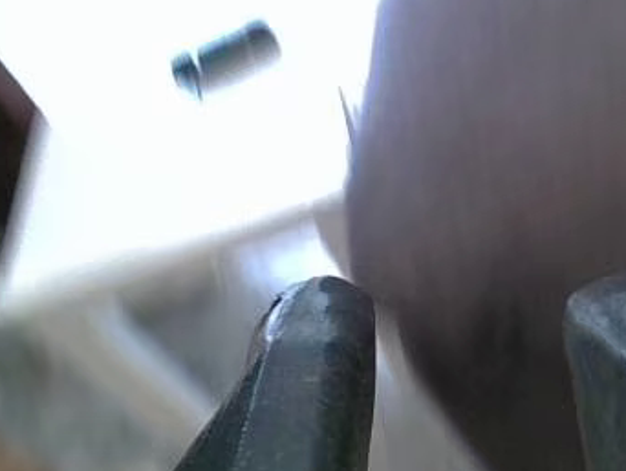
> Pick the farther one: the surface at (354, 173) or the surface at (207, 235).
the surface at (207, 235)
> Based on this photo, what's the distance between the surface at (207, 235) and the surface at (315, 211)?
~9.9 cm
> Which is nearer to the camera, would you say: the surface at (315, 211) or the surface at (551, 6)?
the surface at (551, 6)
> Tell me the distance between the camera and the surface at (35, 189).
~82.3 cm
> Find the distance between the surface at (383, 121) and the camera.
~31.6 cm
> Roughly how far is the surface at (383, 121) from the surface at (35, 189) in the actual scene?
~59.8 cm
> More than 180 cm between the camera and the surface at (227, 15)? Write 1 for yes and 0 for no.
0
